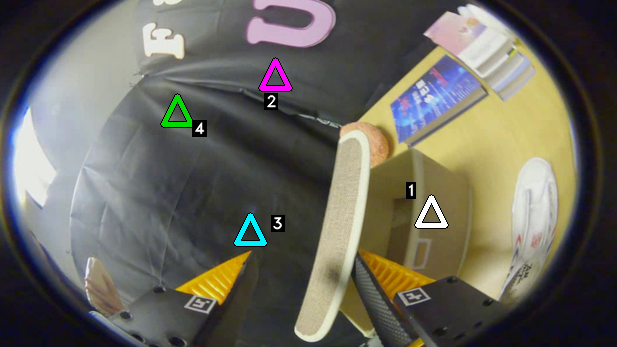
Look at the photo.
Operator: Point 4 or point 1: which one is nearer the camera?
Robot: point 1
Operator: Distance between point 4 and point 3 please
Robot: about 74.4 cm
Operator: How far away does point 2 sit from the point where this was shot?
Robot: about 70.0 cm
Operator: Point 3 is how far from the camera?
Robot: about 68.7 cm
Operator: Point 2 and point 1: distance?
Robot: about 79.3 cm
